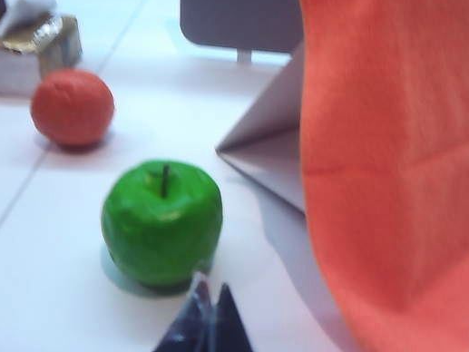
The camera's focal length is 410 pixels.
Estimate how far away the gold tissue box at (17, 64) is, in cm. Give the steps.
Physical size ≈ 7.5 cm
Opposite edges: (16, 30), (19, 95)
Size in the image = √((19 − 16)² + (95 − 30)²) = 65 px
Distance = focal length × physical size / size in the image = 410 × 7.5 / 65 = 47.3 cm
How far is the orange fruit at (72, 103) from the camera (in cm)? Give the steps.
Physical size ≈ 7.1 cm
Opposite edges: (72, 69), (72, 145)
Size in the image = 145 − 69 = 76 px
Distance = focal length × physical size / size in the image = 410 × 7.1 / 76 = 38.3 cm
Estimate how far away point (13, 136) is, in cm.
41.0
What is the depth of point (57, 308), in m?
0.260
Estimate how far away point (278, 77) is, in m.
0.323
